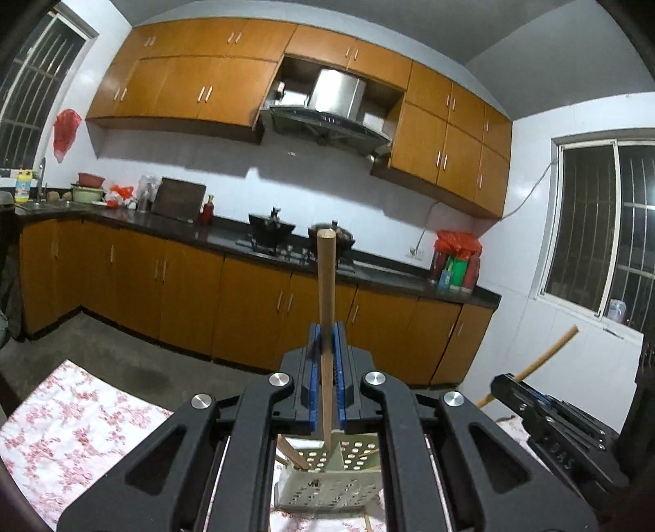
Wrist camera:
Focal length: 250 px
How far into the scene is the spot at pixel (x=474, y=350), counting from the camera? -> Estimated at 64.8 inches.
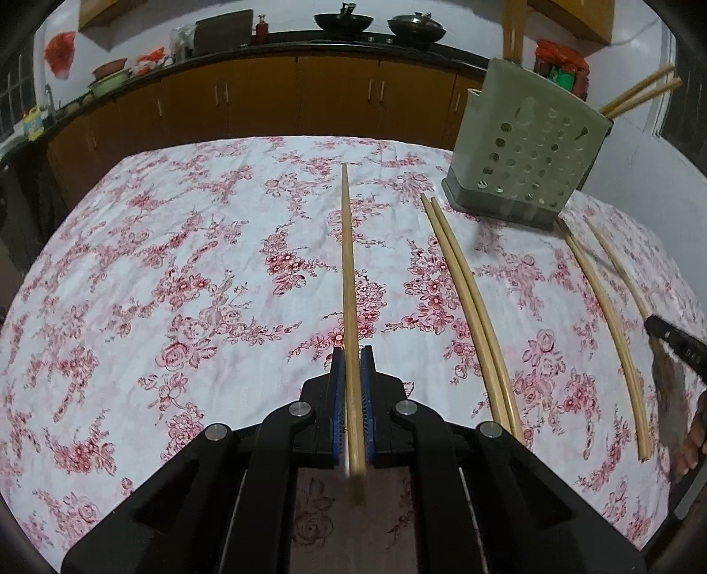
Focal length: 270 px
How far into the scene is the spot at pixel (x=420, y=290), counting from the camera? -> Estimated at 6.3 inches.
